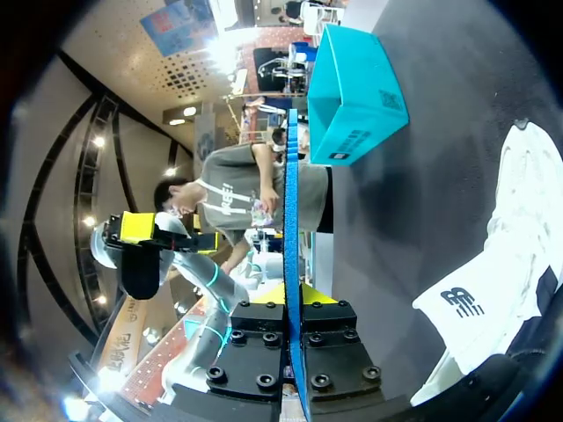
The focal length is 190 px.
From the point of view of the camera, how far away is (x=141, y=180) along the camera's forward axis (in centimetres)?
423.2

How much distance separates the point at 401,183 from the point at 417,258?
0.152m

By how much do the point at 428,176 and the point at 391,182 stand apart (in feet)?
0.393

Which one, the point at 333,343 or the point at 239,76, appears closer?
the point at 333,343

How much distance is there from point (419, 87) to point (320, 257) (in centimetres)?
120.7

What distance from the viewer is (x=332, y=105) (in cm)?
62.4

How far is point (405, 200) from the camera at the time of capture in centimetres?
31.6

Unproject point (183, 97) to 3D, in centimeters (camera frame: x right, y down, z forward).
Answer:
(-374.7, -403.5, 445.8)

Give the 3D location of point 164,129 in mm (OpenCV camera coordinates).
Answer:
(-4898, -3264, 5129)

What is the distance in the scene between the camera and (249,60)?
396.6 cm

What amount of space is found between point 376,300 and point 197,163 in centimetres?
714.3

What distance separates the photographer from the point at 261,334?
0.068 metres

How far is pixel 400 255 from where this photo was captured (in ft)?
1.090

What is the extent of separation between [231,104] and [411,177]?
6.594 meters

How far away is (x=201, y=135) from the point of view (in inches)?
217.30

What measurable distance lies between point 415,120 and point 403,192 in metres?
0.146

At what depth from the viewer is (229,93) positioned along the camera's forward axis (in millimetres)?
4937

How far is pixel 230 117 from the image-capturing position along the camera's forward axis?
552.4cm

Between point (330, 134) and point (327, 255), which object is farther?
point (327, 255)

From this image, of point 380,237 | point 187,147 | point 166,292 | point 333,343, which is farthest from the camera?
point 187,147

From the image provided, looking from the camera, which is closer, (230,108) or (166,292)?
(166,292)

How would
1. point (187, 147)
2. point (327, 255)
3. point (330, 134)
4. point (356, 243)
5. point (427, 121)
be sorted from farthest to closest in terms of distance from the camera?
point (187, 147)
point (327, 255)
point (356, 243)
point (330, 134)
point (427, 121)

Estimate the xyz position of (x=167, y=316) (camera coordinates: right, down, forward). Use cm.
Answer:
(-346.8, 273.3, 364.0)
